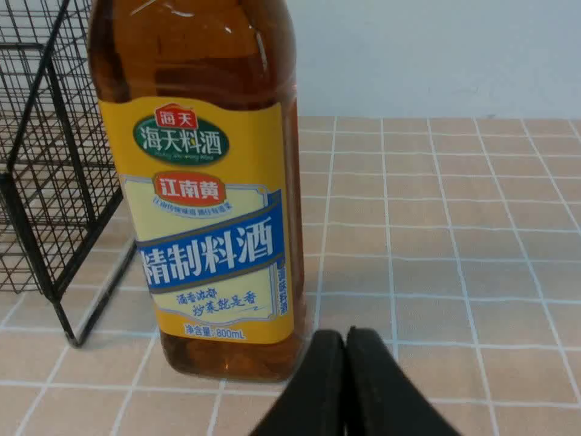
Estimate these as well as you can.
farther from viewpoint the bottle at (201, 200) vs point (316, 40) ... Point (316, 40).
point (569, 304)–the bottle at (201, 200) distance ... 26 centimeters.
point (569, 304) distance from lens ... 35 centimeters.
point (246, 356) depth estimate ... 29 centimeters.
